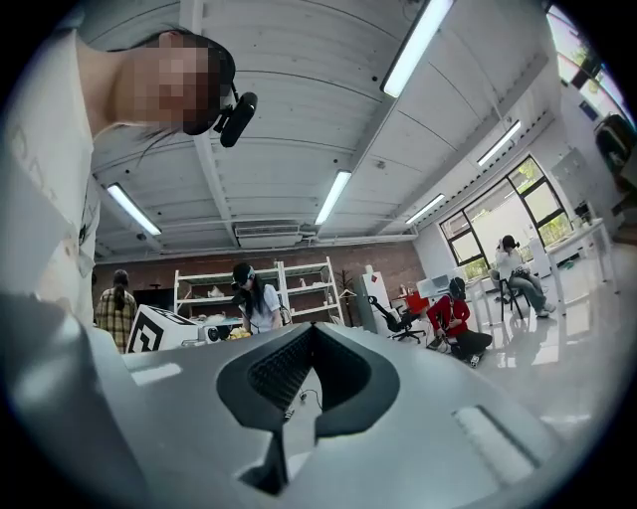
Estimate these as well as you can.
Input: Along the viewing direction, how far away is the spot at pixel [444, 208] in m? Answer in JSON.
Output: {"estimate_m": 3.72}
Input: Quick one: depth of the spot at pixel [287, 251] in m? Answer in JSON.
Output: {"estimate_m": 3.67}
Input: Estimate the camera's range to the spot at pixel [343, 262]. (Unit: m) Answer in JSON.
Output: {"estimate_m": 3.95}
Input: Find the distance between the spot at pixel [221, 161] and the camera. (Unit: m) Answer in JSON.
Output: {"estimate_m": 1.57}
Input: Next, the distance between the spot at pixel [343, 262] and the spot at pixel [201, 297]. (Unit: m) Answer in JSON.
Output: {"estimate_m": 3.40}
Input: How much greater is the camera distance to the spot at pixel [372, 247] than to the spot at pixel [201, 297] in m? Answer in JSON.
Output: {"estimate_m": 1.92}
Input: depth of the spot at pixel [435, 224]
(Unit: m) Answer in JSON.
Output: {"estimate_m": 4.16}
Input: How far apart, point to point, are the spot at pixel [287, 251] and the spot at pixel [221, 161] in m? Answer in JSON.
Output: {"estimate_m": 2.45}
